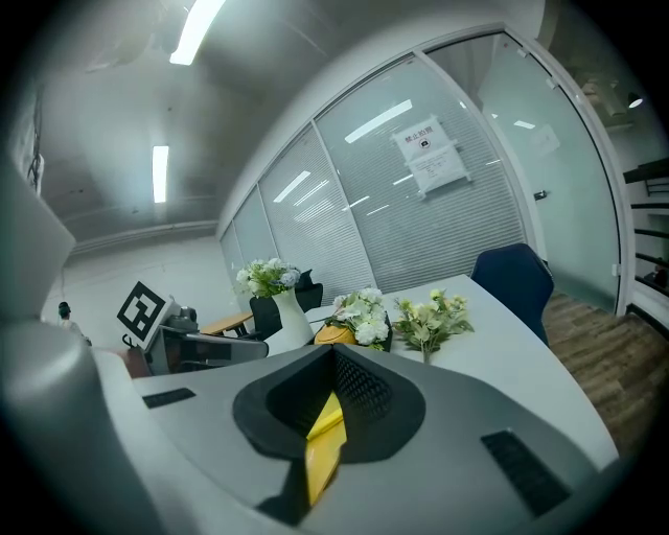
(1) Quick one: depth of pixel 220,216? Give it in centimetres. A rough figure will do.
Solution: 302
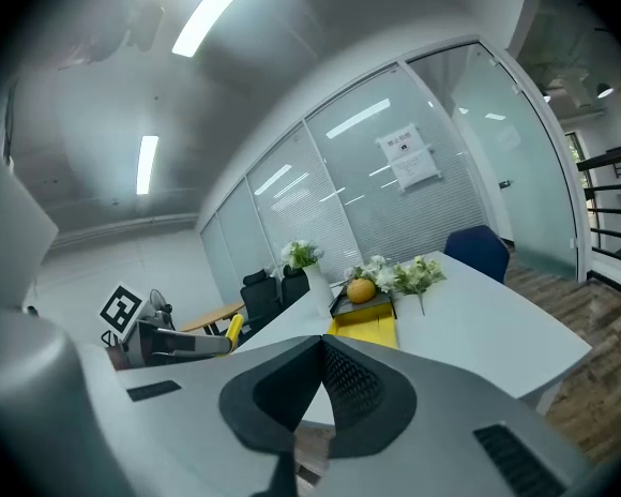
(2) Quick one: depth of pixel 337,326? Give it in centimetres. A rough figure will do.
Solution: 51
